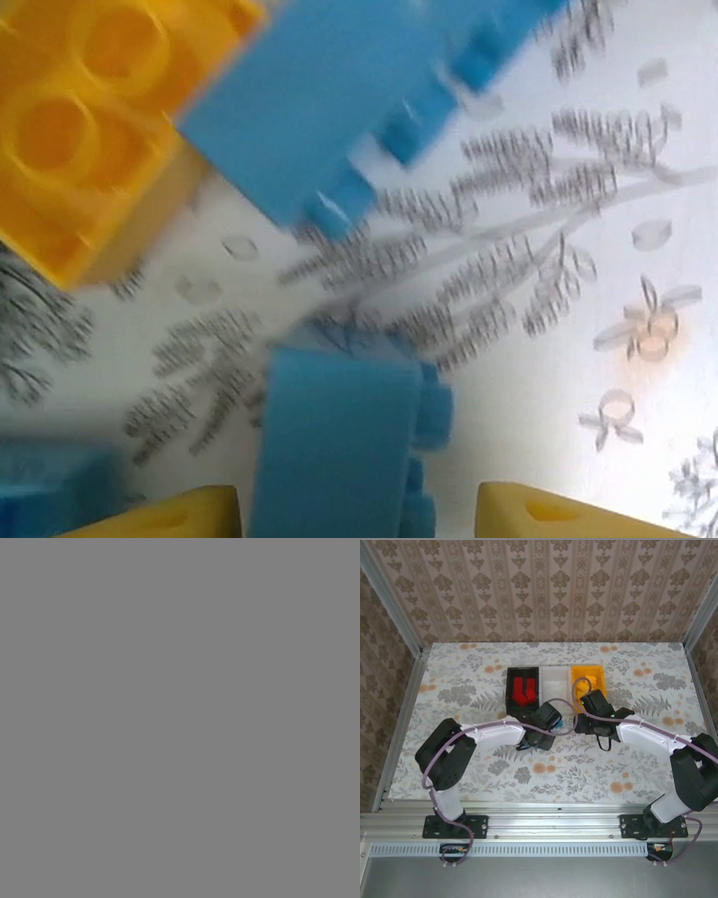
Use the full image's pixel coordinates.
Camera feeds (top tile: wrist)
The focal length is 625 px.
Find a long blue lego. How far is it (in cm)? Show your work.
Pixel: (328, 494)
Edge pixels: (254, 492), (433, 518)
Apparent size = √((433 − 254)² + (518 − 492)²) = 181 px
Real size ≈ 2.3 cm
Distance = focal length × real size / apparent size = 625 × 2.3 / 181 = 7.9 cm
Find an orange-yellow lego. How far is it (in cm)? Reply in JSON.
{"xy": [72, 110], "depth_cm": 8.6}
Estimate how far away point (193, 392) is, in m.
0.11
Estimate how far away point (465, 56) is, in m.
0.08
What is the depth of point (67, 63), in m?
0.09
